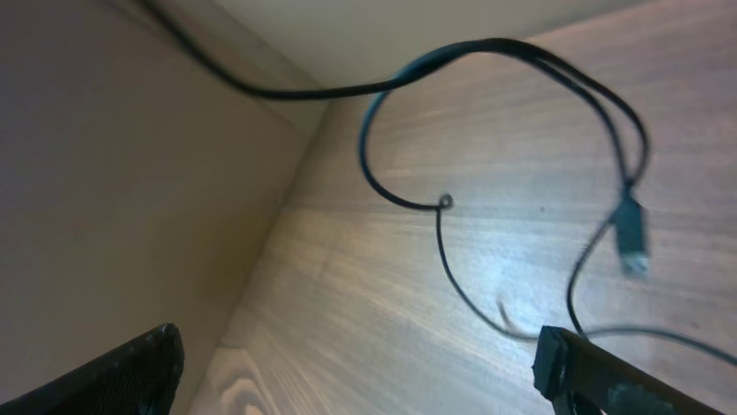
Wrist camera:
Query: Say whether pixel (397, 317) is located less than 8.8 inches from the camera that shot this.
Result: no
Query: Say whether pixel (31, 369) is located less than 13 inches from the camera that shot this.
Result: no
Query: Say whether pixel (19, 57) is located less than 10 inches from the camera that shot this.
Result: no
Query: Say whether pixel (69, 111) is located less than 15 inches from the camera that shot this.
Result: no
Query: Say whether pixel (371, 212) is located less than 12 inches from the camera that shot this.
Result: no
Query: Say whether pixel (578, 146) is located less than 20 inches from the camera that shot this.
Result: yes
